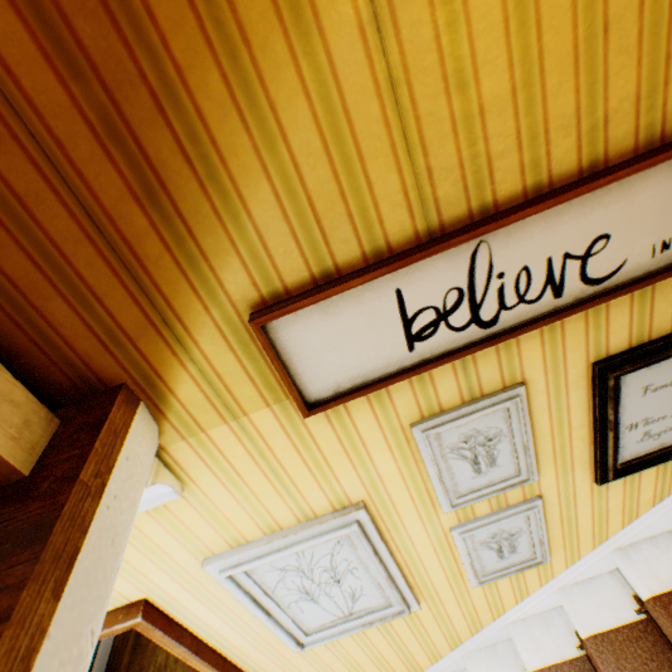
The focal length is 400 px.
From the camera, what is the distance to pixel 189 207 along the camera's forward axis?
102 cm

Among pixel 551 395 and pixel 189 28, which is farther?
pixel 551 395

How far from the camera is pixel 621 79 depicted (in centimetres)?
101

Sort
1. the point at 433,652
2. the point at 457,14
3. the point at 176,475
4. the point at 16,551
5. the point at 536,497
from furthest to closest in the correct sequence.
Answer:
the point at 433,652
the point at 536,497
the point at 176,475
the point at 457,14
the point at 16,551

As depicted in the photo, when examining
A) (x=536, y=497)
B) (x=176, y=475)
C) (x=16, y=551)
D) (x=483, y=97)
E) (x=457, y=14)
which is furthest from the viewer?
(x=536, y=497)

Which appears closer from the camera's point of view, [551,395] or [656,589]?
[551,395]

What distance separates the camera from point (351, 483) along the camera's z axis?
168cm

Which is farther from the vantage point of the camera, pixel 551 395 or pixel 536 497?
pixel 536 497

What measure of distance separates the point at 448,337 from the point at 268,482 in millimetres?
897

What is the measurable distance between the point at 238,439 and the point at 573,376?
4.19 ft

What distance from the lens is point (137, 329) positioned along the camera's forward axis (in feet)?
3.86

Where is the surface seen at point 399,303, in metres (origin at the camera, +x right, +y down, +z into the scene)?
(0.19, -0.10, 1.23)

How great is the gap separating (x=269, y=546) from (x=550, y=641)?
191 cm

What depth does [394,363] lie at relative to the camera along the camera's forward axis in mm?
1341

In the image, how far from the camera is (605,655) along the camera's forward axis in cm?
212

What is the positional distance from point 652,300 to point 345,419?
1153 millimetres

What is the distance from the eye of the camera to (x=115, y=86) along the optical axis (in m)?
0.87

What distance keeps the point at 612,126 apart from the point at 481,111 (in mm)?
381

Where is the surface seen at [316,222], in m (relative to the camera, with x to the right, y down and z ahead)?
(-0.05, -0.31, 1.09)

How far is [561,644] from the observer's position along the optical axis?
2396mm

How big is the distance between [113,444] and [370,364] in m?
0.78

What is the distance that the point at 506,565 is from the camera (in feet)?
7.18

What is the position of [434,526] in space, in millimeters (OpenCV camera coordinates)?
(467, 898, 1922)
